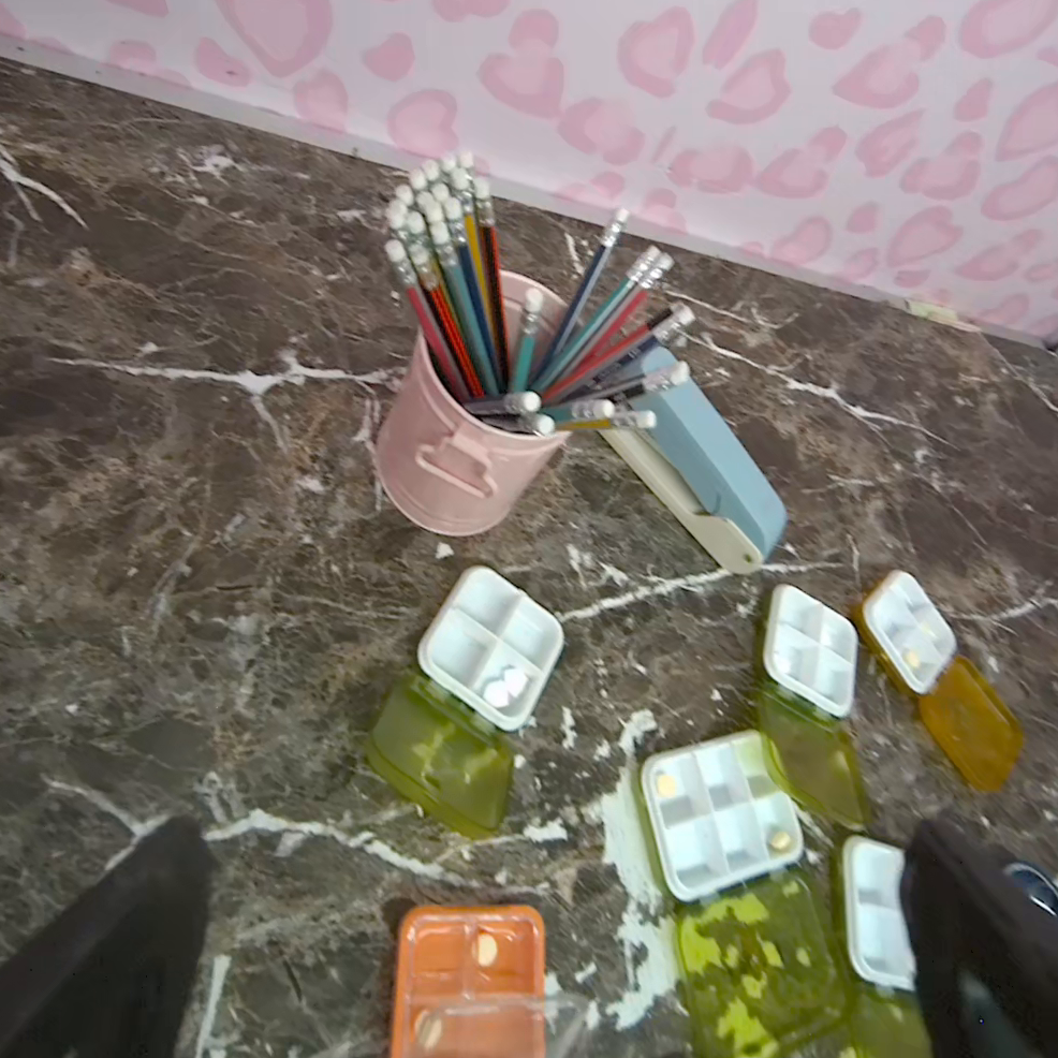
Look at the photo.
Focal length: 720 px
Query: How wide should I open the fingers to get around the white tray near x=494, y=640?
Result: ~2.7 in
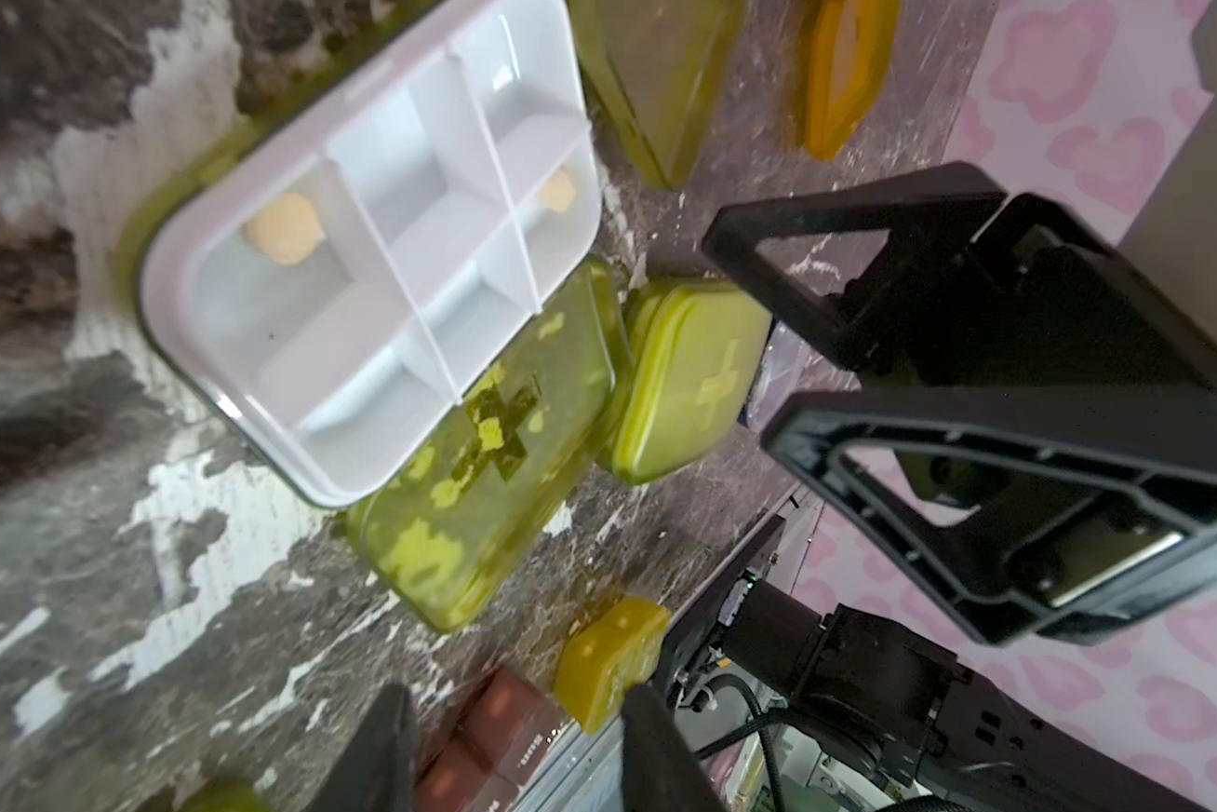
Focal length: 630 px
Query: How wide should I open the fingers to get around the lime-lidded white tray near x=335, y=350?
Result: ~3.5 in
